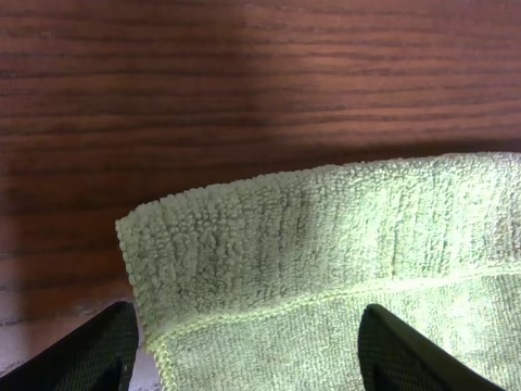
(1) Whether the green cloth seen at (445, 237) is to the gripper's right.
(1) No
(2) Yes
Solution: (2)
(2) find the forward offset of the green cloth seen at (445, 237) from the fingertips along the tool axis
(1) 8.2 cm
(2) 13.6 cm
(3) 3.0 cm
(4) 5.0 cm
Solution: (4)
